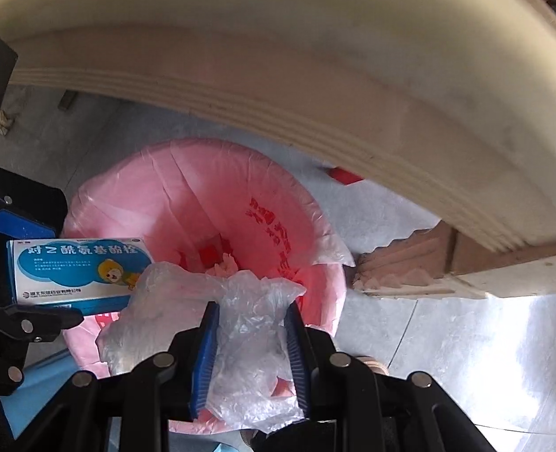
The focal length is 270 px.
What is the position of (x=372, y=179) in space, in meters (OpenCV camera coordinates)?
(0.050, -0.025, 0.137)

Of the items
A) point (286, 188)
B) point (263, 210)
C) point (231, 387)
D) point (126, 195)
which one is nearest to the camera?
point (231, 387)

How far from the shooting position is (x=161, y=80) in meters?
0.119

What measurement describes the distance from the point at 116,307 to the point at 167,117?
52.0cm

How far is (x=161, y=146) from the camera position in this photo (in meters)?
0.225

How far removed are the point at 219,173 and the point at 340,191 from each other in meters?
0.314

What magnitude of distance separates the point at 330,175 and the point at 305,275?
1.038 feet

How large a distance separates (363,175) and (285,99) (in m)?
0.062

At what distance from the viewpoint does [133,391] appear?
0.175 feet

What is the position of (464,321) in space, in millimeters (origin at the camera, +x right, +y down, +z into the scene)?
(417, 198, 469)

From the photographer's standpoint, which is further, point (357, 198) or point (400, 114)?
point (357, 198)

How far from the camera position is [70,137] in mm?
527

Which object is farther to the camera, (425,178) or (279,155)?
(279,155)

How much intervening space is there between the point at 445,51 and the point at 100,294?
188 millimetres

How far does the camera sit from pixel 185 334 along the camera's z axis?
0.086 metres

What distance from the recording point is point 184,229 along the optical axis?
14.98 inches

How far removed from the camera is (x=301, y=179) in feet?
1.700

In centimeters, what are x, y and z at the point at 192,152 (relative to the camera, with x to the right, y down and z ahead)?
(-7.5, -6.7, 23.1)

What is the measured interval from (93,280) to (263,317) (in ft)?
0.364

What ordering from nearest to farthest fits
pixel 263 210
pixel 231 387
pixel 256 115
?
pixel 231 387
pixel 256 115
pixel 263 210

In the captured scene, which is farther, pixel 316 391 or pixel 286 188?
pixel 286 188

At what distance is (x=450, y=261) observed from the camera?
0.666 feet

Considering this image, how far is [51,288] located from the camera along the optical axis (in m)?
0.112
